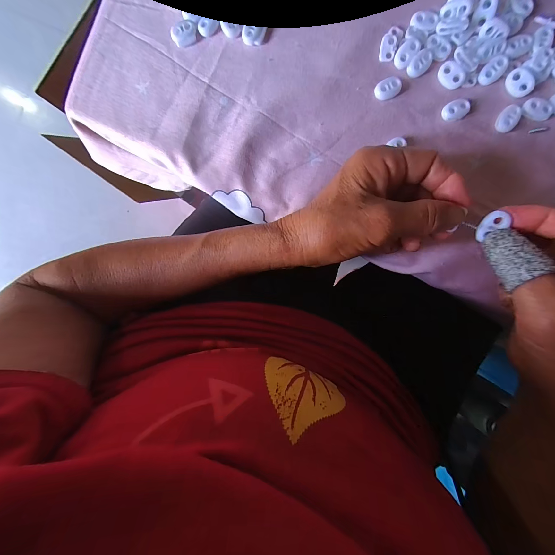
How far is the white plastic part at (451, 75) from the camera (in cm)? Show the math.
Endpoints: (437, 75), (466, 75)
Real size ≈ 2.5 cm
Apparent size = 466 − 437 = 29 px
Focal length ≈ 250 px
Distance = focal length × real size / apparent size = 250 × 2.5 / 29 = 21.6 cm
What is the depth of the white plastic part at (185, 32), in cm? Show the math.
Endpoints: (183, 20), (183, 48)
Real size ≈ 2.5 cm
Apparent size = 48 − 20 = 28 px
Distance = focal length × real size / apparent size = 250 × 2.5 / 28 = 22.3 cm
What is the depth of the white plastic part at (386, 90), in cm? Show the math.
Endpoints: (374, 88), (402, 88)
Real size ≈ 2.4 cm
Apparent size = 402 − 374 = 28 px
Distance = focal length × real size / apparent size = 250 × 2.4 / 28 = 21.4 cm
